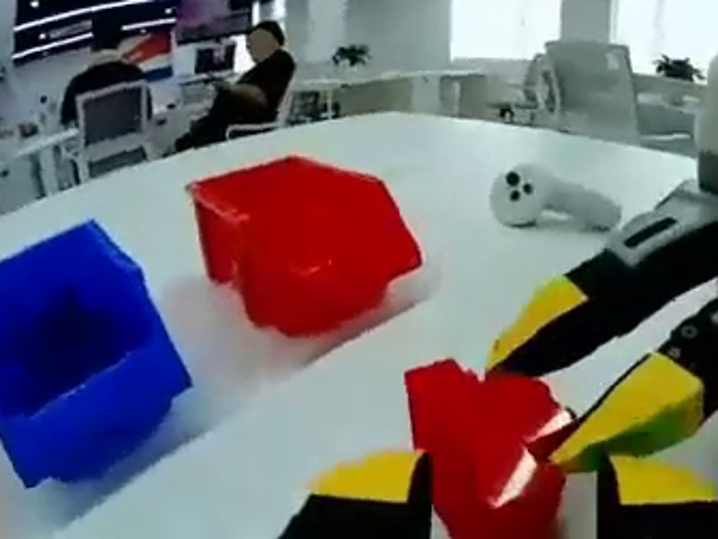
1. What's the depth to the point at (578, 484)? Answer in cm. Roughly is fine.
~16 centimetres
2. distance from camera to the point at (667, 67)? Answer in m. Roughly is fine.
~2.35 metres
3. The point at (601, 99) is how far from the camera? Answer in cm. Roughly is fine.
~136 centimetres
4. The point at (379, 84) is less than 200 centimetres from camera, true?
No
